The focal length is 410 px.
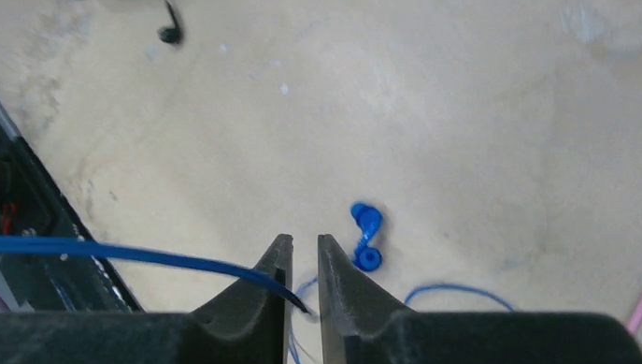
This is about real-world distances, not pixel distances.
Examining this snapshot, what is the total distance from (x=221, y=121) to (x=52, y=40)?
10.47 inches

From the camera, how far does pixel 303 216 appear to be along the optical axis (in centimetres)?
28.5

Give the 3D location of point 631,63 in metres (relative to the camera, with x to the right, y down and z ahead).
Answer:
(0.155, -0.059, 0.208)

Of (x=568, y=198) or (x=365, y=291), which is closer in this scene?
(x=365, y=291)

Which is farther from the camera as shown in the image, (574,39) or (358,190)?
(358,190)

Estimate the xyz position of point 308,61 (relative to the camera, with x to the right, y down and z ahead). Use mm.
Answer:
(-9, -85, 292)

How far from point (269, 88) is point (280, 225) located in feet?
0.337

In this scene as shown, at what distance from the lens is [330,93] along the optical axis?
0.928 ft

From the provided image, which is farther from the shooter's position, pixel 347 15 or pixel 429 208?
pixel 347 15

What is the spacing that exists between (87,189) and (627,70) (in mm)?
436

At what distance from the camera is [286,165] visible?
295 millimetres

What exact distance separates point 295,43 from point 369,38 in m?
0.057

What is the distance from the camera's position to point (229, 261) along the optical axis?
313 millimetres

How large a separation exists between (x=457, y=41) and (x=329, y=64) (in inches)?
3.31

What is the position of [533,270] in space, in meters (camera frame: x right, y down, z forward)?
(0.115, 0.048, 0.220)

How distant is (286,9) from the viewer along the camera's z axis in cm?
30.4

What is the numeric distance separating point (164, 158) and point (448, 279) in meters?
0.251

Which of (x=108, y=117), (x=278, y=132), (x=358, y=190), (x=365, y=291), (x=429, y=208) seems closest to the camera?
(x=365, y=291)

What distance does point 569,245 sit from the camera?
21.4 cm

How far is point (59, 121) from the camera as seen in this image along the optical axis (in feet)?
1.398

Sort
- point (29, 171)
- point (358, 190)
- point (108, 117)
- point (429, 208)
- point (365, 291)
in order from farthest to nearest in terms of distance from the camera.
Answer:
point (29, 171) > point (108, 117) > point (358, 190) > point (429, 208) > point (365, 291)

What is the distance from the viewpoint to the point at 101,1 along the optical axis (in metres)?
0.404

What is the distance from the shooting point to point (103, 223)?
1.259 feet
